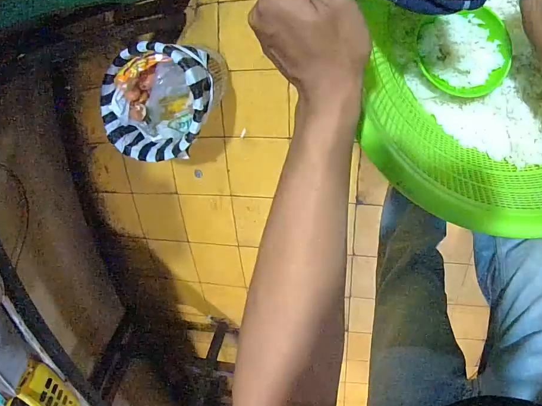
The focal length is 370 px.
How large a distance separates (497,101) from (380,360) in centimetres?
43.0

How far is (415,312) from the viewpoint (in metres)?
0.561

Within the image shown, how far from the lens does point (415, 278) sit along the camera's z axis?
0.602m

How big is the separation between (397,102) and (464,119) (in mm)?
94

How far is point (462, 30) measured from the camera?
0.340 m

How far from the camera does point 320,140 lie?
23.3cm

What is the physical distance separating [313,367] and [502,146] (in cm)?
32.9

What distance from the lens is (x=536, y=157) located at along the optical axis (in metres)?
0.334

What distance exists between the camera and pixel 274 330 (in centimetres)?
22.1

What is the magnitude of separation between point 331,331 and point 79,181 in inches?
50.14

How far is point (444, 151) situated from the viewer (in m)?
0.366

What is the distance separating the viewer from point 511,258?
21.95 inches

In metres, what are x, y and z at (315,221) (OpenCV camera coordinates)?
(0.028, 0.012, 0.230)

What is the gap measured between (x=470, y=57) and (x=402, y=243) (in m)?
0.407

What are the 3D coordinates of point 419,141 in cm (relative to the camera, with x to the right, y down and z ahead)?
(14.9, -6.7, 35.4)

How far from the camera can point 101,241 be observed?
1.330 m

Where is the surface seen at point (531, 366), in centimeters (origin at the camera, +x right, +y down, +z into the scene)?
(35.8, 22.7, 37.9)
